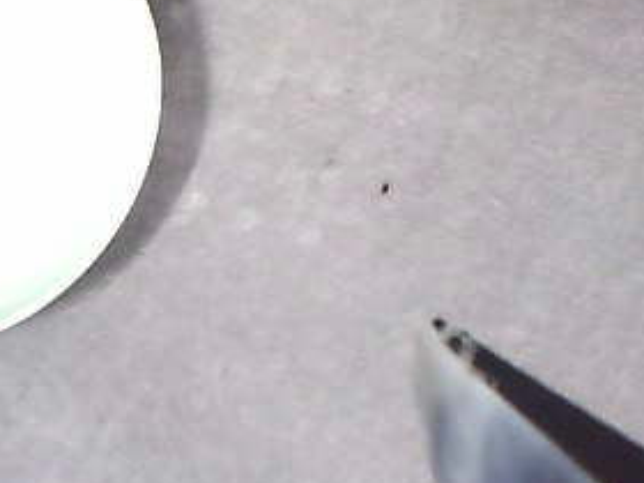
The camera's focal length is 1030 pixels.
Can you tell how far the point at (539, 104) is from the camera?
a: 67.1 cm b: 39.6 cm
b: 39.6 cm
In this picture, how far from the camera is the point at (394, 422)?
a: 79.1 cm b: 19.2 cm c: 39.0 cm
c: 39.0 cm
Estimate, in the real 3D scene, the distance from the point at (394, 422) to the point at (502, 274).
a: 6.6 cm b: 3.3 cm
a: 6.6 cm
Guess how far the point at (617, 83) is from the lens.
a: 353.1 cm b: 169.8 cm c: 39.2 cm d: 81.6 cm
c: 39.2 cm
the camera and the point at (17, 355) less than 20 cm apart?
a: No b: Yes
a: No
